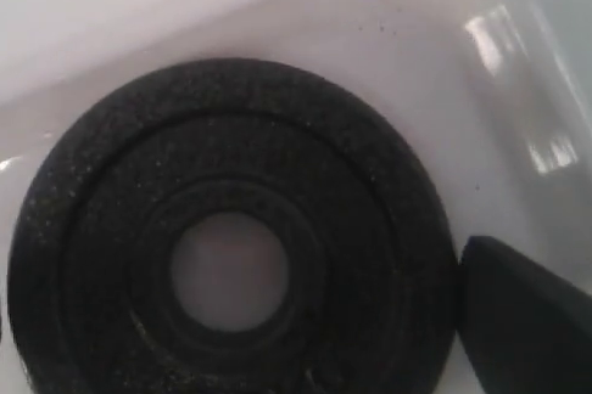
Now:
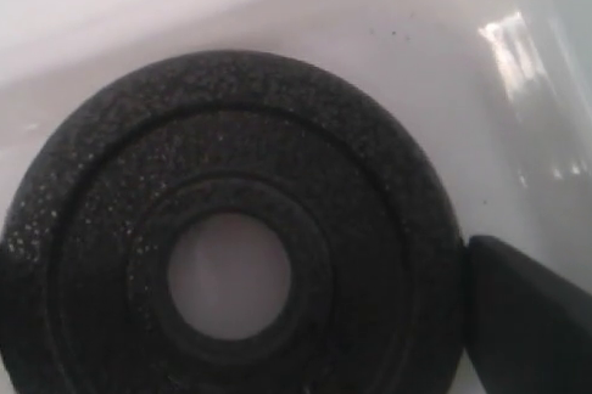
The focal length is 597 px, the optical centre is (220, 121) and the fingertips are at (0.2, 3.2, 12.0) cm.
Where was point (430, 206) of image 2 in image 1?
[416, 194]
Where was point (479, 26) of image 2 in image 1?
[465, 20]
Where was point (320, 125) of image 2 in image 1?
[306, 125]
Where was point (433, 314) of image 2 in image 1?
[428, 296]
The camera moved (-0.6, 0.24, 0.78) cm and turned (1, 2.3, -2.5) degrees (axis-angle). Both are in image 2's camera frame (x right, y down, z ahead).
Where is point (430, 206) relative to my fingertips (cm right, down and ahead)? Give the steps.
Match in image 1: (416, 194)
Lens distortion: small
Without the rotation = (416, 194) rotated by (-1, -2.3, 2.5) degrees = (387, 212)
Disparity in x = 387 - 430 = -43 px
Pixels from centre = 387 - 220 = 167 px
Depth = (focal length · move right - pixels from centre · move ahead) / disparity = (597 · (-0.6) - 167 · 0.78) / (-43) = (-358.2 - 130.26) / (-43) = -488.46 / (-43) = 11.4 cm
Right of the camera = (x - centre x) · depth / focal length = (430 - 220) · 11.4 / 597 = 4.0 cm
Down from the camera = (y - centre y) · depth / focal length = (206 - 121) · 11.4 / 597 = 1.6 cm
From the fingertips = (right, down, depth) - fingertips = (4.0, 1.6, 11.4) - (0.2, 3.2, 12.0) = (3.8, -1.6, -0.6) cm
Would closing now pinch that exact spot? maybe
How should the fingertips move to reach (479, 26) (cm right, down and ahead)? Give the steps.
Match in image 1: (465, 20)
Lens distortion: small
Without the rotation = (465, 20) rotated by (-1, -2.3, 2.5) degrees = (441, 42)
Disparity in x = 441 - 479 = -38 px
Pixels from centre = 441 - 220 = 221 px
Depth = (focal length · move right - pixels from centre · move ahead) / disparity = (597 · (-0.6) - 221 · 0.78) / (-38) = (-358.2 - 172.38) / (-38) = -530.58 / (-38) = 14.0 cm
Right of the camera = (x - centre x) · depth / focal length = (479 - 220) · 14.0 / 597 = 6.1 cm
Down from the camera = (y - centre y) · depth / focal length = (26 - 121) · 14.0 / 597 = -2.2 cm
From the fingertips = (right, down, depth) - fingertips = (6.1, -2.2, 14.0) - (0.2, 3.2, 12.0) = (5.9, -5.4, 2.0) cm
Would closing now pinch that exact spot? no
